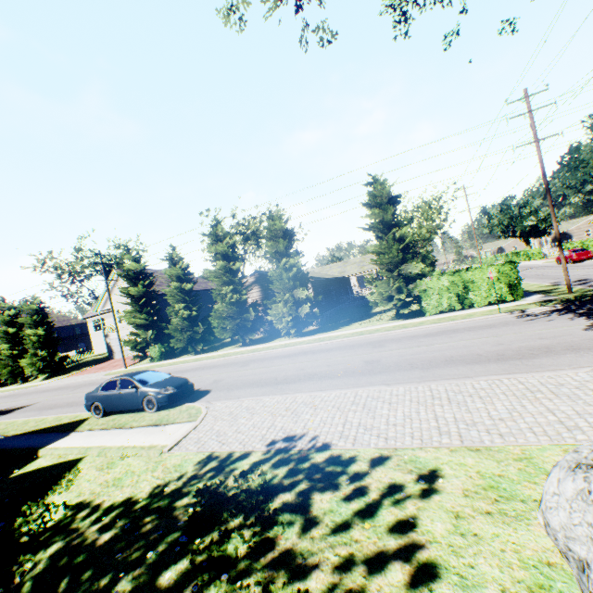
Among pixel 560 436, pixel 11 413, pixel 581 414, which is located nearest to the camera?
pixel 560 436

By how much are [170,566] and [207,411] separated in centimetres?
644

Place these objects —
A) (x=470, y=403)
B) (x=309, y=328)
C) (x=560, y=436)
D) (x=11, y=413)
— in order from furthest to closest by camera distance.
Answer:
1. (x=309, y=328)
2. (x=11, y=413)
3. (x=470, y=403)
4. (x=560, y=436)

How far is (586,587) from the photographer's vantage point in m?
2.79

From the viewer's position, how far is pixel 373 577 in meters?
3.49

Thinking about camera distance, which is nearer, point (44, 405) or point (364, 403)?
point (364, 403)

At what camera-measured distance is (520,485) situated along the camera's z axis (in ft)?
14.2

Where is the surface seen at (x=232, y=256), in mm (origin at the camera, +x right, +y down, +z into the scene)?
(-5735, -3590, 26406)

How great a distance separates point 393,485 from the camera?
492 cm

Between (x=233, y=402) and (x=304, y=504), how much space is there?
6720 mm

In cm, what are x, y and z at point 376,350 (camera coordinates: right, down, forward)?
(386, 261, 1427)

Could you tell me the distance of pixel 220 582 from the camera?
3.80 meters

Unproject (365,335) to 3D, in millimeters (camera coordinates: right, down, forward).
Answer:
(4267, 2434, 18328)

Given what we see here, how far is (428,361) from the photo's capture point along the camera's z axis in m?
10.8

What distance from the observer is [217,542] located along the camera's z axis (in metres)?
4.56

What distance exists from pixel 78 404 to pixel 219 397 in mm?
11313

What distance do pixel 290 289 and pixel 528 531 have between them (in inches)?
855

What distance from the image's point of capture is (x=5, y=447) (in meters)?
11.7

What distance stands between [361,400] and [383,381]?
1.69 metres

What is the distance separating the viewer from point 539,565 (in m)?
3.21

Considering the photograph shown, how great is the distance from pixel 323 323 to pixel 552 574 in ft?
86.6

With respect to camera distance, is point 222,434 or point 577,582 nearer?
point 577,582
